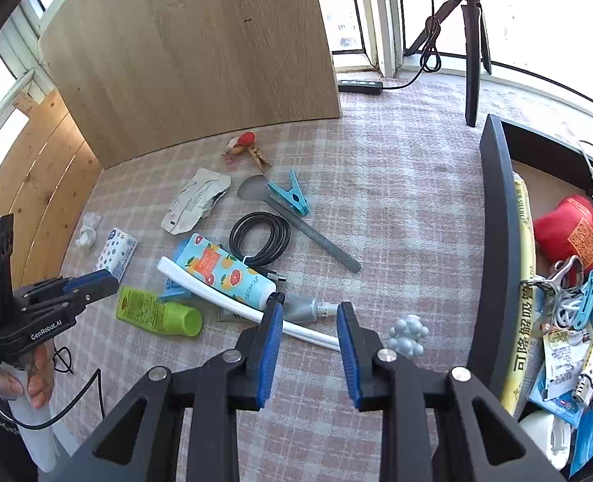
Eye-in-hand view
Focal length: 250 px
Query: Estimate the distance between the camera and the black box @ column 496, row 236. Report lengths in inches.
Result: 5.7
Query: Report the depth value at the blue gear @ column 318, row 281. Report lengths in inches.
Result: Not in frame
